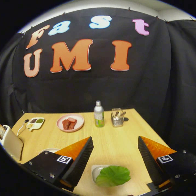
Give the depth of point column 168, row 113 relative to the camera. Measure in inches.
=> around 24.6 inches
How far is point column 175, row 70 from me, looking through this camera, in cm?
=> around 51.0 centimetres
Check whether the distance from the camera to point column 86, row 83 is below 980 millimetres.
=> yes
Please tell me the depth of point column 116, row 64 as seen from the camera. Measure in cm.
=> around 63.2 centimetres
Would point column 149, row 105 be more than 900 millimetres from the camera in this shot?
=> no
